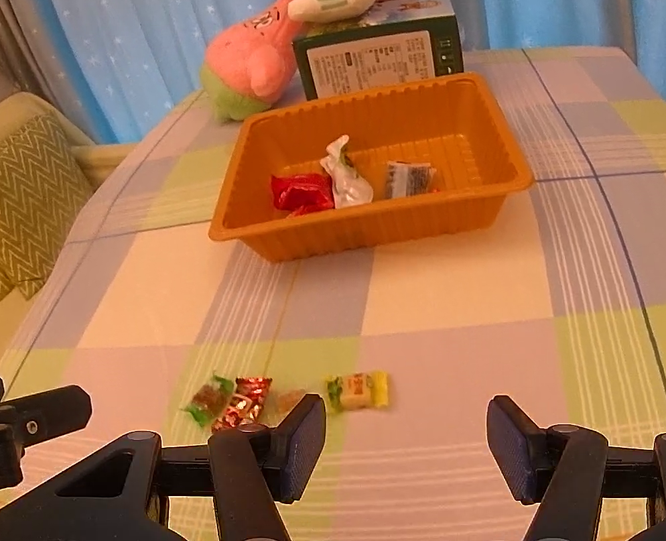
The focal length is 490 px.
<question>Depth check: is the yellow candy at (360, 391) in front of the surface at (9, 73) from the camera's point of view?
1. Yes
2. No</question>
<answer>1.</answer>
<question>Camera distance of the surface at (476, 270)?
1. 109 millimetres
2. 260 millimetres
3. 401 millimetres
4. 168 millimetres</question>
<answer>3.</answer>
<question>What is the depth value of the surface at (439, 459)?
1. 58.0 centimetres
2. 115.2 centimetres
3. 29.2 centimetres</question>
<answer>3.</answer>
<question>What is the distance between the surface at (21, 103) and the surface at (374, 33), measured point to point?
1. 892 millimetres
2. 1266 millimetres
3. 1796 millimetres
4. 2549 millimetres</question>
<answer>2.</answer>
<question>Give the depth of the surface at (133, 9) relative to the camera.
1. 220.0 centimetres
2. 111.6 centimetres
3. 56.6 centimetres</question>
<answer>2.</answer>
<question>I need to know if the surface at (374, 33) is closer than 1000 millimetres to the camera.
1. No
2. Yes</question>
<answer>2.</answer>
